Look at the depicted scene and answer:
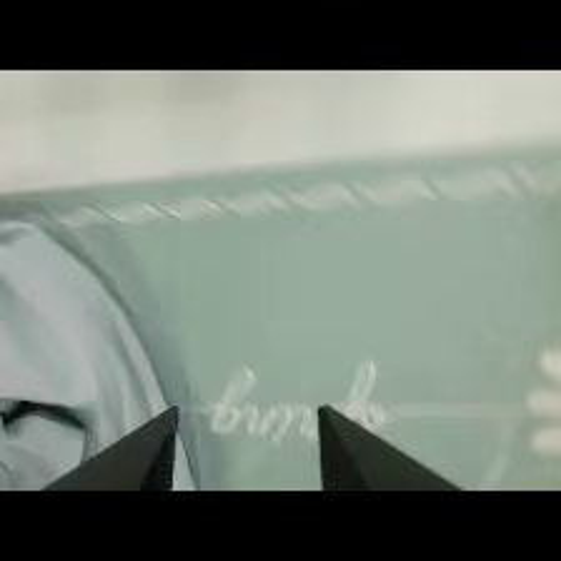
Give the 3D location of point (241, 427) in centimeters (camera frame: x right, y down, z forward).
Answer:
(-0.1, 6.7, 33.4)

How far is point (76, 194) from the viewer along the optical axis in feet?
1.13

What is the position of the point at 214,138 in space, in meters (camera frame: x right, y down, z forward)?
(-0.016, -0.094, 0.311)

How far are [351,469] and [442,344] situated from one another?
0.15 meters

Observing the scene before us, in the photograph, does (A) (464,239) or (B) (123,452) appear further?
(A) (464,239)

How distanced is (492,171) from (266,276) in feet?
0.40

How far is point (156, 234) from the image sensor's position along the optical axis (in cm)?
33.1

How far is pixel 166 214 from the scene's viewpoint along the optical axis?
327 mm

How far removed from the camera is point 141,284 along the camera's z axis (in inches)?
13.38

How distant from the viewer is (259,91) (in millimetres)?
299

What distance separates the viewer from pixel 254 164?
0.30m

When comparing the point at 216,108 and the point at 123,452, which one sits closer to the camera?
the point at 123,452

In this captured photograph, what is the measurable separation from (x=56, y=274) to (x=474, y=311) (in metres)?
0.24

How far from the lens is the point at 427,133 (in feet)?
0.90

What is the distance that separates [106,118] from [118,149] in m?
0.02

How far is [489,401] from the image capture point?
283 millimetres

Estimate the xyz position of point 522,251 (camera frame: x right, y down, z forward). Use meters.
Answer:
(0.128, -0.028, 0.265)

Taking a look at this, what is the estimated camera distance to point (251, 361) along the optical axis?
323 millimetres

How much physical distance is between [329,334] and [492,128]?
124 mm

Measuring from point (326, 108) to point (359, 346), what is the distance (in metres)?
0.12

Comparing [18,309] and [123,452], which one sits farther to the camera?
[18,309]
